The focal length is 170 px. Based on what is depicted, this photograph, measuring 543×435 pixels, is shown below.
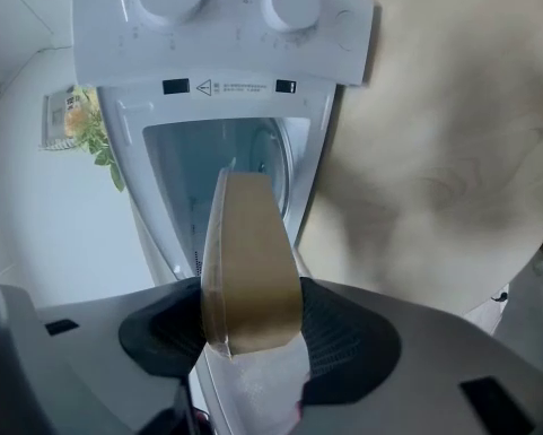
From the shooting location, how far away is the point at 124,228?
3.242 feet

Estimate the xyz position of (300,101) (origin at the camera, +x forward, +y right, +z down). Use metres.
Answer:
(0.157, 0.034, -0.123)

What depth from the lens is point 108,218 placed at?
92.6cm

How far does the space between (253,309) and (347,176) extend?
0.20 m

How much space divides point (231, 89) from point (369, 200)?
19.0 centimetres

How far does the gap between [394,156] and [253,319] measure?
0.601 feet

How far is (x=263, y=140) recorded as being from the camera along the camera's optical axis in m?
0.33

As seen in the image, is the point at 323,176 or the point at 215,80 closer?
the point at 215,80

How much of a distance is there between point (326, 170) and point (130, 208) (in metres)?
1.30

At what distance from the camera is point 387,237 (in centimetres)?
17.6

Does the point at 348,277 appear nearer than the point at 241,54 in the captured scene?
No

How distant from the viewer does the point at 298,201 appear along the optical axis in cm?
27.8

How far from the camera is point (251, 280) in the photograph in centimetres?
8.6

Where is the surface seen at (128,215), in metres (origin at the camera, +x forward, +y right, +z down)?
(0.979, -1.009, 0.013)

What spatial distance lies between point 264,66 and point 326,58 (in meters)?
0.06

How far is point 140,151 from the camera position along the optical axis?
0.12 metres

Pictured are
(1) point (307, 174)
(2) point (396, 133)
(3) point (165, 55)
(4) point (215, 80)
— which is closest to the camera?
(3) point (165, 55)

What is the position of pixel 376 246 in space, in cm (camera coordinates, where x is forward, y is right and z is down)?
(19.4, 12.7, 3.8)

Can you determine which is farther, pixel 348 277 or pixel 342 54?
pixel 348 277

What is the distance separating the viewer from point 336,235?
260 millimetres

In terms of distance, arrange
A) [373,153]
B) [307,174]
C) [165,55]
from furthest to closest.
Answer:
[307,174] → [373,153] → [165,55]

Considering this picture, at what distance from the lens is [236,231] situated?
4.12 inches

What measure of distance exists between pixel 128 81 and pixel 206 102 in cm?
6.6
